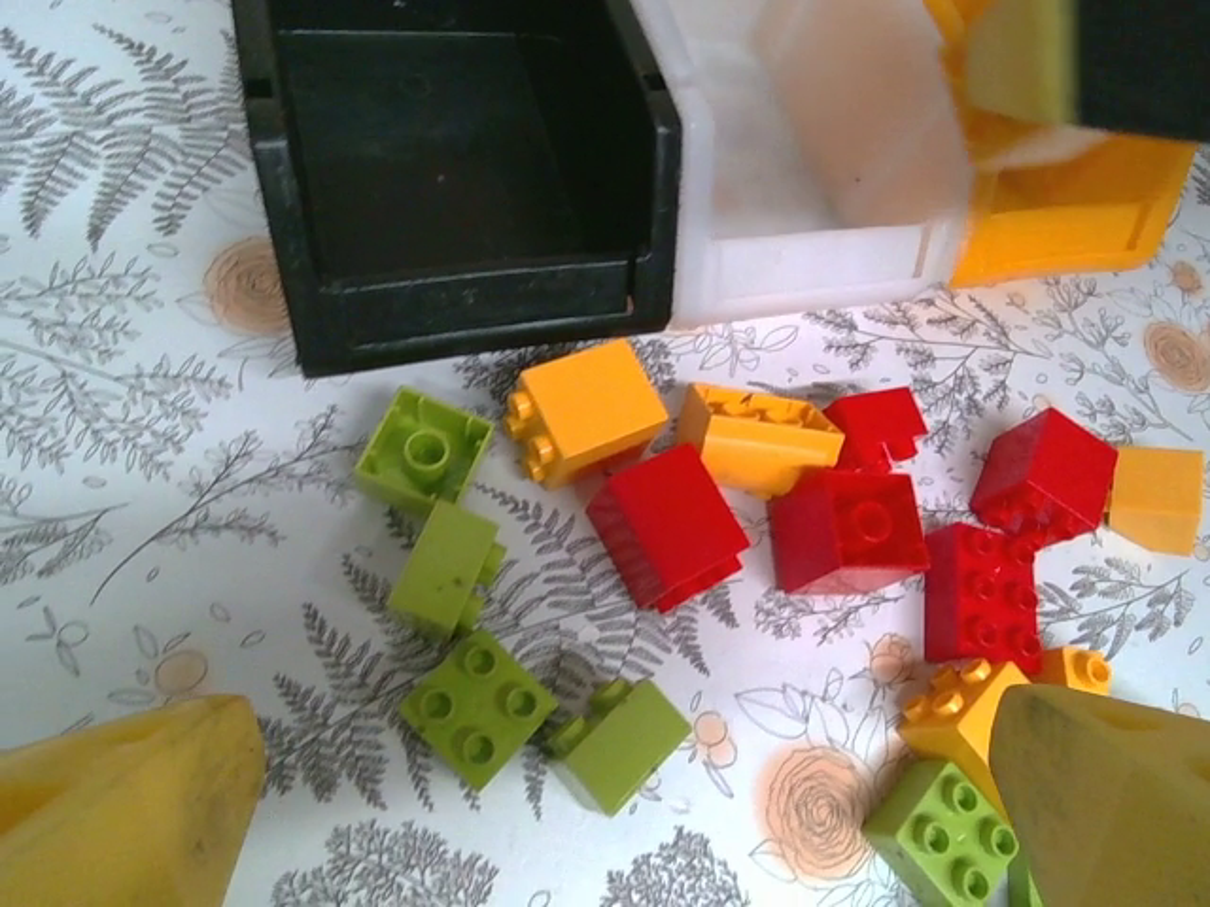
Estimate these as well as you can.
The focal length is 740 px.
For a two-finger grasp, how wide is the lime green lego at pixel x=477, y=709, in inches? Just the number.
1.2
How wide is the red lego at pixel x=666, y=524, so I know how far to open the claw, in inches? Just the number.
1.6
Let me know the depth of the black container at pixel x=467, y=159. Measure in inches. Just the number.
11.5
